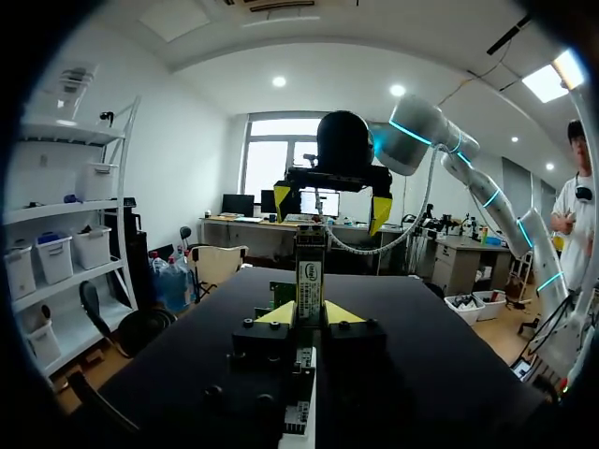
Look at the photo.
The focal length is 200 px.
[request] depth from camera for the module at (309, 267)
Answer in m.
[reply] 0.12 m
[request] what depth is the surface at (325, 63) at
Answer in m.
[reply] 1.56 m
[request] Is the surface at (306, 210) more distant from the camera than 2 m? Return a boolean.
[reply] True
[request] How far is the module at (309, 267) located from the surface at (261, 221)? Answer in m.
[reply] 2.65 m
